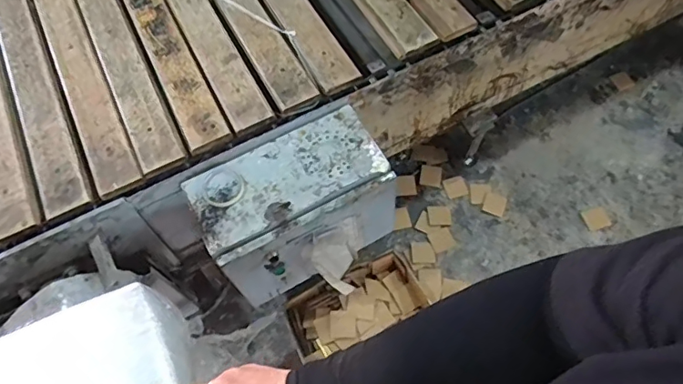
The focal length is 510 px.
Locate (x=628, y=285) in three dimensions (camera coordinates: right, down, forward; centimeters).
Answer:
(16.5, 5.4, 29.5)

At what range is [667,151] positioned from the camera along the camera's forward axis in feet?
5.500

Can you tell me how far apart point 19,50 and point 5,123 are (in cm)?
21.1

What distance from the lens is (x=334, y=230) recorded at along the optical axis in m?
1.140

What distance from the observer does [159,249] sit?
1256mm

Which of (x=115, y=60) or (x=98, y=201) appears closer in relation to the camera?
(x=98, y=201)

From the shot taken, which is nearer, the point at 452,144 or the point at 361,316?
the point at 361,316

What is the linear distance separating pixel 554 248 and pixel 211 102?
108.2 cm

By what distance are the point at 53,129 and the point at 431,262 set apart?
1.042 meters

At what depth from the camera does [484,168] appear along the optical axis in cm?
166.0

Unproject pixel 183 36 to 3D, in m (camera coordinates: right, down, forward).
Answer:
(-0.374, -0.368, 1.217)

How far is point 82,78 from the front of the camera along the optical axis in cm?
115.8

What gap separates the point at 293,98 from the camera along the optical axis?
1.106m

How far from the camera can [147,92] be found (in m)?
1.134

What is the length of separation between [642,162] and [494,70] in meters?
0.676

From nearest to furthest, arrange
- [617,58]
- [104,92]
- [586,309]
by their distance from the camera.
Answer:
1. [586,309]
2. [104,92]
3. [617,58]

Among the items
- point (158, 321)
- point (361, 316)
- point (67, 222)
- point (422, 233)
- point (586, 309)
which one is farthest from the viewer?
point (422, 233)

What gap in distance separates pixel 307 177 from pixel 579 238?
0.941 metres

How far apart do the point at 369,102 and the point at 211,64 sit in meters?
0.368

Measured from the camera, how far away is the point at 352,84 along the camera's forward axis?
1.135m

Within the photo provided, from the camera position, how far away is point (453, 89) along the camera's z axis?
4.380 ft

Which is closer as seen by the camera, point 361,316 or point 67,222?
point 67,222

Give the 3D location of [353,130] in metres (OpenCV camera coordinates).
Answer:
(0.026, -0.132, 1.107)
